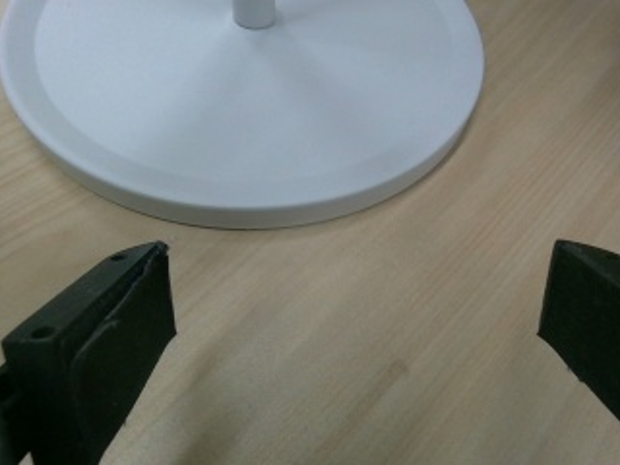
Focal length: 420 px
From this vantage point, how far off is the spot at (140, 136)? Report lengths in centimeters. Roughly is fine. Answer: Around 15 centimeters
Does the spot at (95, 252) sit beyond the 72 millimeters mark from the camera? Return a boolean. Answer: True
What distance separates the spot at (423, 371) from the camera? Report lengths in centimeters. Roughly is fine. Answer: Around 13 centimeters
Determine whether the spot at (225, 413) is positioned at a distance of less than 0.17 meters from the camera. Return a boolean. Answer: True
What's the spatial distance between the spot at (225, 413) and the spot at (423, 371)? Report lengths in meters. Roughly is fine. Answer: Around 0.06 meters
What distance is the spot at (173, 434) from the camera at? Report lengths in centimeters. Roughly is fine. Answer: Around 12 centimeters
